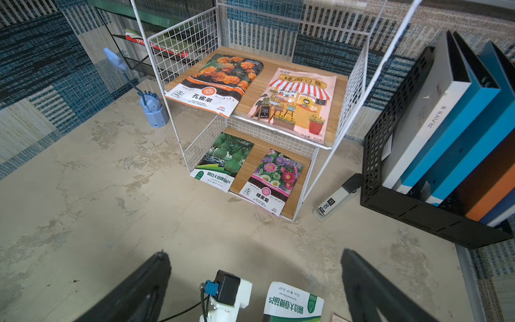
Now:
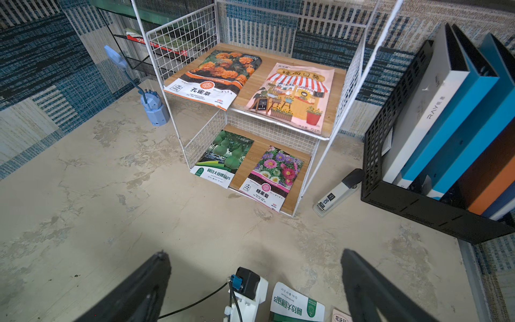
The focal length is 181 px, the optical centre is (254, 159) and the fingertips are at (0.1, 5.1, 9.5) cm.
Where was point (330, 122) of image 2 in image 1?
[332, 131]
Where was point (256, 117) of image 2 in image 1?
[258, 124]
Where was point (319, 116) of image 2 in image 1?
[322, 125]
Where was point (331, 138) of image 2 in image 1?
[333, 147]
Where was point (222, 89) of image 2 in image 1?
[224, 95]
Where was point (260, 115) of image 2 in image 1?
[262, 123]
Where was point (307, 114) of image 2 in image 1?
[310, 123]
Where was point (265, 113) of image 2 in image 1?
[267, 122]
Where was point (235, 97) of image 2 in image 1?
[237, 103]
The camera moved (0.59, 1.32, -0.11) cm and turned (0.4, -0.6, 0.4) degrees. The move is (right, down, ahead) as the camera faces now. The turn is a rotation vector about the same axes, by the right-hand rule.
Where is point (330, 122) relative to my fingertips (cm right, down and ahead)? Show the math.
Match in image 1: (332, 131)
Lens distortion: small, but non-square pixels can throw off triangulation
Depth by eye: about 26.1 cm
Right of the camera: about 10.9 cm
Down from the camera: about -5.0 cm
Offset = (right, down, depth) - fingertips = (10.9, -5.0, 26.1) - (0.1, 5.1, 9.5) = (10.8, -10.1, 16.6) cm
Between the fingers? no
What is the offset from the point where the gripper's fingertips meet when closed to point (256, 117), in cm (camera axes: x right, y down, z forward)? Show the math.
Match in image 1: (258, 124)
Lens distortion: small
Without the rotation = (258, 124) rotated by (-0.4, 0.6, -0.4) degrees = (260, 125)
Shift in y = 125 - 117 = 8 px, too small to triangulate
Depth by eye: about 28.1 cm
Right of the camera: about 0.3 cm
Down from the camera: about -6.1 cm
Offset = (right, down, depth) - fingertips = (0.3, -6.1, 28.1) - (0.1, 5.1, 9.5) = (0.2, -11.2, 18.6) cm
Between the fingers? no
